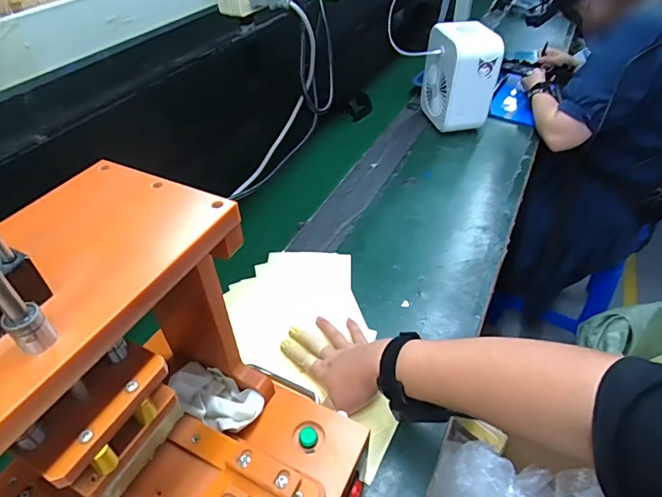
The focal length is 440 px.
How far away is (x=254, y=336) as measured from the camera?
2.069ft

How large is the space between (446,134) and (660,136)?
492mm

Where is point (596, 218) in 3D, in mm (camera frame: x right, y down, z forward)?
(688, -77, 1132)

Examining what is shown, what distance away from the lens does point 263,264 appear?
733 millimetres

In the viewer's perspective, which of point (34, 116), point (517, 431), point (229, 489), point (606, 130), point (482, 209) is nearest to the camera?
point (229, 489)

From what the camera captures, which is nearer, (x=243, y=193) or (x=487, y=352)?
(x=487, y=352)

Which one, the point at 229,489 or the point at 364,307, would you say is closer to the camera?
the point at 229,489

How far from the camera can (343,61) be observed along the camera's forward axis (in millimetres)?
1807

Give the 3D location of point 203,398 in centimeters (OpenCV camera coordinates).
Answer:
(-11.7, 13.8, 40.3)

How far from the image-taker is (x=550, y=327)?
1454 millimetres

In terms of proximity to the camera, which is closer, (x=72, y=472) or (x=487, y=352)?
(x=72, y=472)

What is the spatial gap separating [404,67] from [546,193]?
1.698 feet

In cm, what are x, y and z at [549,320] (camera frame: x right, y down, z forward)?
(72.2, 23.9, 144.6)

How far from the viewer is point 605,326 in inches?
39.07

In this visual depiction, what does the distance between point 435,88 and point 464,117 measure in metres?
0.100

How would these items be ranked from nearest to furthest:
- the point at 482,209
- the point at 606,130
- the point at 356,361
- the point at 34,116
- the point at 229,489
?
the point at 229,489, the point at 356,361, the point at 482,209, the point at 606,130, the point at 34,116

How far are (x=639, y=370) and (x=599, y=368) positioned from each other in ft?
0.080

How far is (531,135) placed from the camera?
107.3 cm

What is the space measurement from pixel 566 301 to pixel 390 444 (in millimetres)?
1409

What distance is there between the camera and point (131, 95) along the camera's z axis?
1344mm

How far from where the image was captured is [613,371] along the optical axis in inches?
12.36

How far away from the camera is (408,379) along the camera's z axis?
1.488 feet

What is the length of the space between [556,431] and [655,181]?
111.8cm
